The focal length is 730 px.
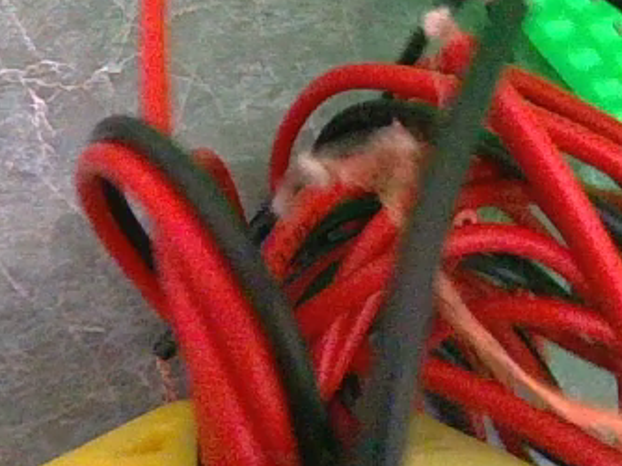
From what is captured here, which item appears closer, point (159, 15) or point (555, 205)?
point (555, 205)

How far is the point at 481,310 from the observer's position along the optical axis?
0.09 m

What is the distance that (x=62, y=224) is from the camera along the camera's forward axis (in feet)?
0.37

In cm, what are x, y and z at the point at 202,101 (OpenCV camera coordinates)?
(-1.9, -2.3, 12.4)

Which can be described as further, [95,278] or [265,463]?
[95,278]

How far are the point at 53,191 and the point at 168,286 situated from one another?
0.179ft

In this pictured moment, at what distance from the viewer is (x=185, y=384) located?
0.12 metres

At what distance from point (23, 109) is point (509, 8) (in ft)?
0.26

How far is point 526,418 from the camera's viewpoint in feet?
0.26

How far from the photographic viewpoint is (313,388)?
0.07m

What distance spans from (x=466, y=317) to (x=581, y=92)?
0.253 ft

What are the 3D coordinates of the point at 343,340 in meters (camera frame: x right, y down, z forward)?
(0.003, 0.011, 0.080)

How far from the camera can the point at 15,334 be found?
0.11 meters

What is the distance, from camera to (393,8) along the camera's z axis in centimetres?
14.1

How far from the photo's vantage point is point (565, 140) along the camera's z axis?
8.0 centimetres

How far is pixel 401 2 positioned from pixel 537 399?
0.283ft

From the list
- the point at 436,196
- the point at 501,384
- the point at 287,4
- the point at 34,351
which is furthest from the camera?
the point at 287,4

